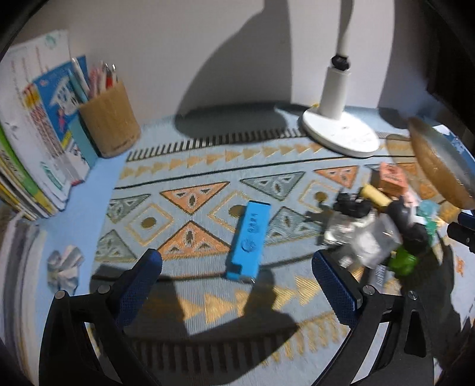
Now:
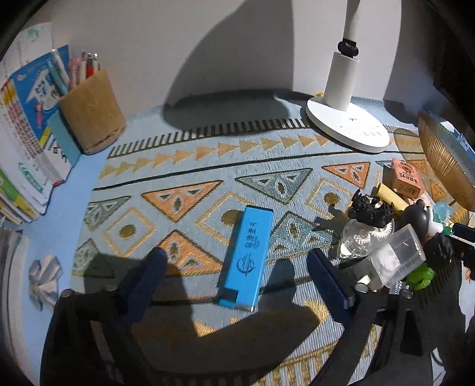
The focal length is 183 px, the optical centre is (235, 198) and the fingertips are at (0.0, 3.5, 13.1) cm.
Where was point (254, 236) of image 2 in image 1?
[255, 223]
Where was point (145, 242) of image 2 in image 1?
[164, 231]
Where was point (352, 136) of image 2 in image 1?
[343, 143]
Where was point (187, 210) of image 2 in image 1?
[200, 205]
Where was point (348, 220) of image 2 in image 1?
[333, 213]
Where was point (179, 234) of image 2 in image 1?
[194, 224]
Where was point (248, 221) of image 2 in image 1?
[250, 212]
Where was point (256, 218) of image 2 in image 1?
[256, 210]
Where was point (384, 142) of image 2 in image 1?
[374, 147]
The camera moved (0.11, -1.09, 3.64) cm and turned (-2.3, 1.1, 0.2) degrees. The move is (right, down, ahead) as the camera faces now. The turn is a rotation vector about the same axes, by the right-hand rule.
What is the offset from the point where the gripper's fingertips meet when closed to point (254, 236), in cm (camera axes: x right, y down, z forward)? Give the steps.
Match in image 1: (255, 223)
Lens distortion: small
Without the rotation = (255, 223) rotated by (2.3, -1.1, -0.2) degrees = (251, 215)
Disparity in y = 215 - 236 = -21 px
Pixels from centre = 215 - 198 = 17 px
Depth = (focal length * move down - pixels from centre * move ahead) / disparity = (183 * (-1.09) - 17 * 3.64) / (-21) = (-199.47 - 61.88) / (-21) = -261.35 / (-21) = 12.4 cm
Right of the camera = (x - centre x) * depth / focal length = (254 - 235) * 12.4 / 183 = 1.3 cm
Down from the camera = (y - centre y) * depth / focal length = (236 - 198) * 12.4 / 183 = 2.6 cm
Offset = (right, down, depth) - fingertips = (1.3, 2.6, 12.4) - (0.0, 3.5, 13.1) = (1.3, -0.9, -0.7) cm
If I closed now, would that point be between the fingertips? maybe
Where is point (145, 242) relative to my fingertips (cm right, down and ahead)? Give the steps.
Match in image 1: (164, 231)
Lens distortion: too large to triangulate
Depth by eye ≈ 14.1 cm
Right of the camera ≈ -7.8 cm
Down from the camera ≈ 3.8 cm
Offset = (right, down, depth) - fingertips = (-7.8, 3.8, 14.1) - (0.0, 3.5, 13.1) = (-7.8, 0.3, 1.0) cm
If I closed now, would that point be between the fingertips? no
